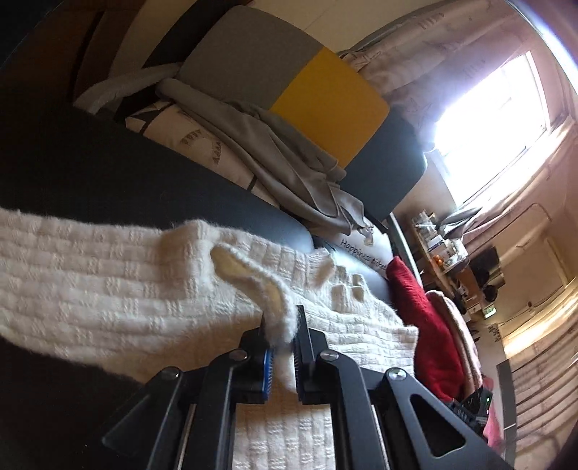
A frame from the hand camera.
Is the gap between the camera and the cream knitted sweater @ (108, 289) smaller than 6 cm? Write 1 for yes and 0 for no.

0

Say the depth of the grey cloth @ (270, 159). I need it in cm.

About 57.9 cm.

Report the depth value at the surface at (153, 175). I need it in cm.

About 23.8 cm.

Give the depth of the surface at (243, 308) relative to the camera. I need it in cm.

About 18.7 cm.

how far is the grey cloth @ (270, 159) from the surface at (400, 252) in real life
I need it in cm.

About 68.7 cm.

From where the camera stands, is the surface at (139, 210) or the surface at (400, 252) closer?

The surface at (139, 210).

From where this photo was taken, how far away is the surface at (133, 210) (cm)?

About 19.6 cm.

